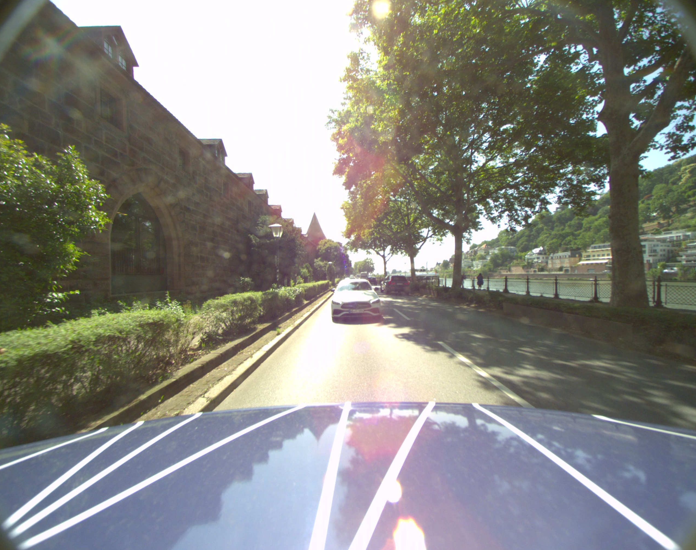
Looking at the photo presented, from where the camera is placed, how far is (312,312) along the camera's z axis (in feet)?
35.6

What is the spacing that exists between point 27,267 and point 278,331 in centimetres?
513

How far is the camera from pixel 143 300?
27.0 ft

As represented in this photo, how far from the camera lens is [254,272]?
18.9m

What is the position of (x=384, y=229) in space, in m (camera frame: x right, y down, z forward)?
(5.13, -6.40, 35.35)

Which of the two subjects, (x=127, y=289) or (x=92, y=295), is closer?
(x=92, y=295)

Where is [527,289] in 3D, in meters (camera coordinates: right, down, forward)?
(12.05, 1.01, 16.63)

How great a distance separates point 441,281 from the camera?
32286 millimetres

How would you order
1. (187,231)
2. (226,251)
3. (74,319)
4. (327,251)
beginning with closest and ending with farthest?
1. (74,319)
2. (187,231)
3. (226,251)
4. (327,251)

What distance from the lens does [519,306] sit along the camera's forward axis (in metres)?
9.00

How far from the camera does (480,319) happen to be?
912cm

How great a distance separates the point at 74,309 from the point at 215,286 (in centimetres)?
786

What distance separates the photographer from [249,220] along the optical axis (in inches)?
813

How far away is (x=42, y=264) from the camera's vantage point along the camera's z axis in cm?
486

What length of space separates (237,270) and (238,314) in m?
13.6

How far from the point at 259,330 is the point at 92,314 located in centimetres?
450

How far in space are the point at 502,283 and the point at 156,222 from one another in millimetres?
23689

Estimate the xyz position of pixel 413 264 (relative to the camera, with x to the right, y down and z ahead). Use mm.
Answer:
(8749, -1404, 33071)

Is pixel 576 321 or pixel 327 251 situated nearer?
pixel 576 321

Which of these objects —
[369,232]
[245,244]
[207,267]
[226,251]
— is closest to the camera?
[207,267]

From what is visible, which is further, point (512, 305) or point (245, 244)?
point (245, 244)

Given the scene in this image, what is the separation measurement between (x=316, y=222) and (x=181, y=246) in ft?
210

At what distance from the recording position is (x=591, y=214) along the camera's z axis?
16.7 metres
